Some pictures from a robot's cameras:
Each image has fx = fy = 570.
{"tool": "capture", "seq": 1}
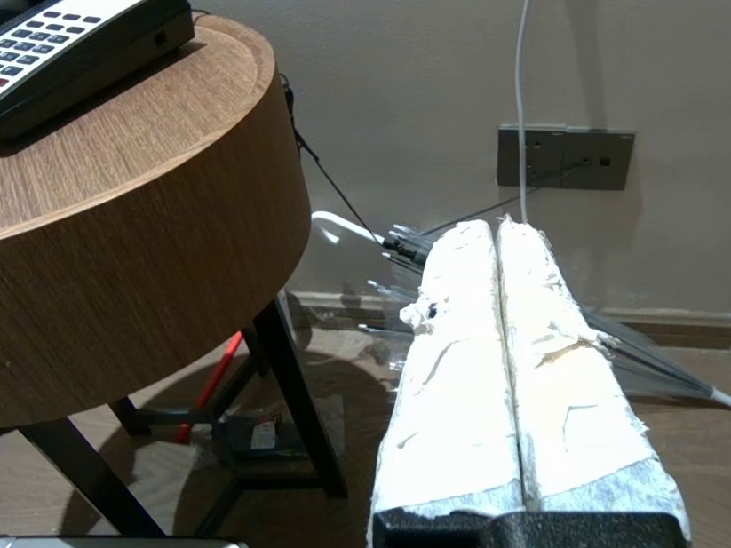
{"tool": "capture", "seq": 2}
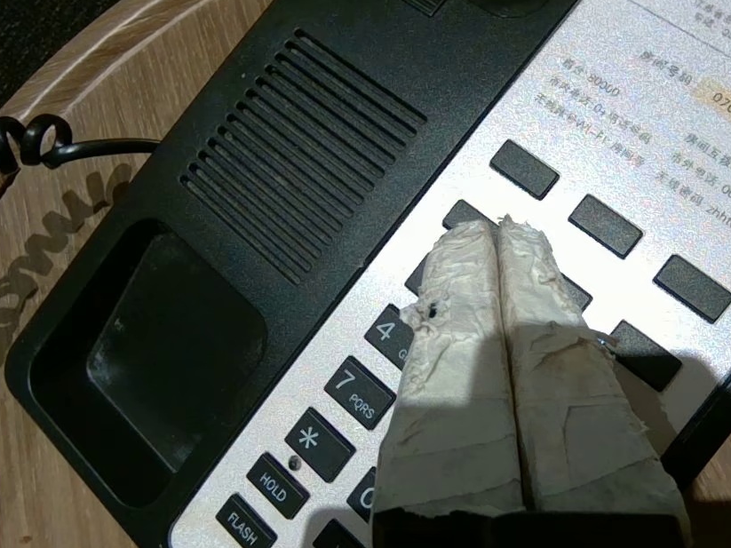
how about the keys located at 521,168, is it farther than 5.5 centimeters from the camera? Yes.
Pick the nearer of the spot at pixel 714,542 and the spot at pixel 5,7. The spot at pixel 714,542.
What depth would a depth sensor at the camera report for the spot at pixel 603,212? Approx. 12.0 centimeters.
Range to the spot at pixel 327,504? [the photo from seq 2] Approx. 13.3 centimeters.
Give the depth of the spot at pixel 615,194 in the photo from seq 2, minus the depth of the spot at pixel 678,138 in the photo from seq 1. -59.3 centimeters.
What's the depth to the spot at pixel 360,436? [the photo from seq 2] Approx. 13.3 centimeters.
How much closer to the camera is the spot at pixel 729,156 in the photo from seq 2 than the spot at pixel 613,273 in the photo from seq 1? 78.3 centimeters.
